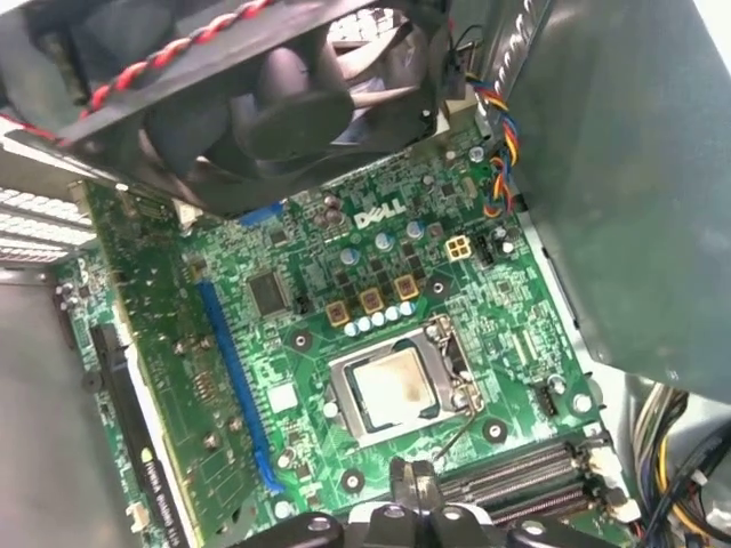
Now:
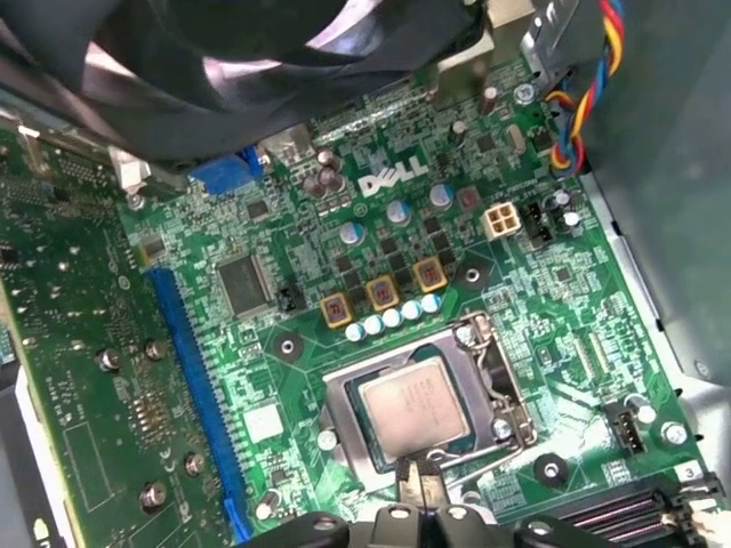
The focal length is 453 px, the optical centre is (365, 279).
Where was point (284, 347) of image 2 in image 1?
[298, 341]
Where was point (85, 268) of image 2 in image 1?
[161, 284]
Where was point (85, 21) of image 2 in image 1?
[201, 148]
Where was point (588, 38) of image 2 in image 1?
[517, 121]
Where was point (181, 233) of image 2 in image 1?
[219, 254]
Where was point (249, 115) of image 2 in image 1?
[281, 182]
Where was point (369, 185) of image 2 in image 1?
[362, 220]
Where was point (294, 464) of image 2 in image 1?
[305, 428]
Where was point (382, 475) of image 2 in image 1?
[371, 435]
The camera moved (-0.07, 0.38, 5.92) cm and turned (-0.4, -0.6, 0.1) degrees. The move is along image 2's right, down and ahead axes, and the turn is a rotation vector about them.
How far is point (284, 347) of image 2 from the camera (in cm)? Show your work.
Same point in image 1: (298, 341)
Lens distortion: small
With the camera's turn undone = (298, 341) rotated by (0.4, 0.6, -0.1) degrees = (303, 338)
Parallax in x = 303 - 284 = 19 px
Pixels from centre = 303 - 365 = -62 px
Depth = (focal length * move right - pixels from centre * move ahead) / parallax = (453 * (-0.07) - (-62) * 5.92) / 19 = (-31.71 - (-367.04)) / 19 = 335.33 / 19 = 17.6 cm
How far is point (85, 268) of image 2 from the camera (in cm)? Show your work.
Same point in image 1: (161, 284)
Lens distortion: small
With the camera's turn undone = (161, 284) rotated by (0.4, 0.6, -0.1) degrees = (167, 281)
Parallax in x = 167 - 85 = 82 px
Pixels from centre = 167 - 365 = -198 px
Depth = (focal length * move right - pixels from centre * move ahead) / parallax = (453 * (-0.07) - (-198) * 5.92) / 82 = (-31.71 - (-1172.16)) / 82 = 1140.45 / 82 = 13.9 cm
